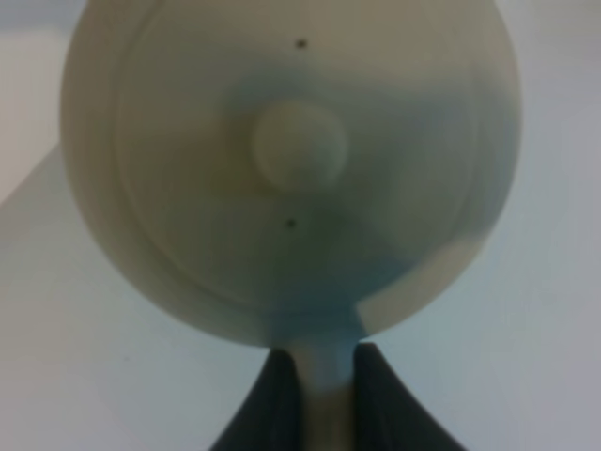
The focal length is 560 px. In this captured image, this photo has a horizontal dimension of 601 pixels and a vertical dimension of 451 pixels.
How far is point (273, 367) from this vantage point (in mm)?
104

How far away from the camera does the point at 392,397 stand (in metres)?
0.09

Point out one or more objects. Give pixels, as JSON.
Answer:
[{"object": "brown teapot", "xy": [291, 160]}]

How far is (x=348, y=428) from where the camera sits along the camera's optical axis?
0.352ft

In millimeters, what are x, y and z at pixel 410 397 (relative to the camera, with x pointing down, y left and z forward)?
(27, -18, 93)

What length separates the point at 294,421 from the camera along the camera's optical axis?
0.305 ft

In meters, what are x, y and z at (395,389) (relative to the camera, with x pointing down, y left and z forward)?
(0.027, -0.016, 0.095)

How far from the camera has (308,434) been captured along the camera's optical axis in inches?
4.16

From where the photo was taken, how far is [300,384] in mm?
102

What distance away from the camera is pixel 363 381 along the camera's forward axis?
98 mm

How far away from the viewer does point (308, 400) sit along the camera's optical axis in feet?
0.34
